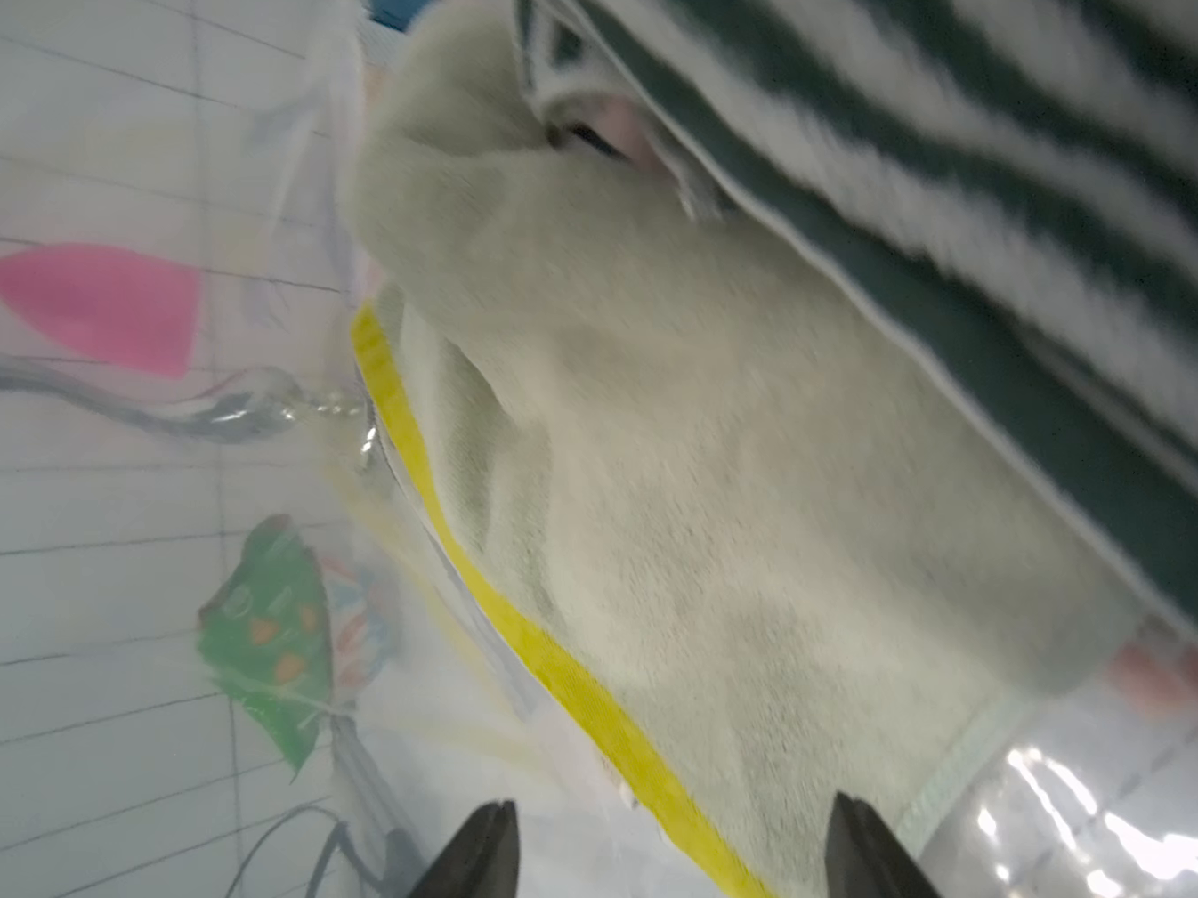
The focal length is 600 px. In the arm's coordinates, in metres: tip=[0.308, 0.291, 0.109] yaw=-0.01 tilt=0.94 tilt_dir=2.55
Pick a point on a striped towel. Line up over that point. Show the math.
Striped towel: pixel (1007, 168)
Where the gripper would land: (899, 727)
Offset right in the picture ≈ 0.031 m
Offset up in the picture ≈ 0.102 m
Picture right, in the arm's axes = (cos(yaw), sin(yaw)) = (cos(-0.01), sin(-0.01)) = (1.000, -0.010)
Picture up, in the arm's axes = (-sin(yaw), cos(yaw)) = (0.010, 1.000)
Move = offset right × picture right + offset up × picture up = 0.031 × (1.000, -0.010) + 0.102 × (0.010, 1.000) = (0.032, 0.102) m
New position = tip + move = (0.308, 0.291) + (0.032, 0.102) = (0.340, 0.393) m
Length of the move = √(0.032² + 0.102²) = 0.107 m
Lined up before moving (within 0.02 m)? 0.107 ≥ 0.02, so no
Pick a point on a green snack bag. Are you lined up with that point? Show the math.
Green snack bag: pixel (265, 617)
Where the gripper would land: (899, 727)
Offset right in the picture ≈ -0.403 m
Offset up in the picture ≈ -0.028 m (as if seen from straight overhead; perspective puts the point's pixel above the landing spot)
Picture right, in the arm's axes = (cos(yaw), sin(yaw)) = (cos(-0.01), sin(-0.01)) = (1.000, -0.010)
Picture up, in the arm's axes = (-sin(yaw), cos(yaw)) = (0.010, 1.000)
Move = offset right × picture right + offset up × picture up = -0.403 × (1.000, -0.010) + (-0.028) × (0.010, 1.000) = (-0.403, -0.024) m
New position = tip + move = (0.308, 0.291) + (-0.403, -0.024) = (-0.095, 0.267) m
Length of the move = √((-0.403)² + (-0.024)²) = 0.404 m
Lined up (within 0.02 m)? 0.404 ≥ 0.02, so no
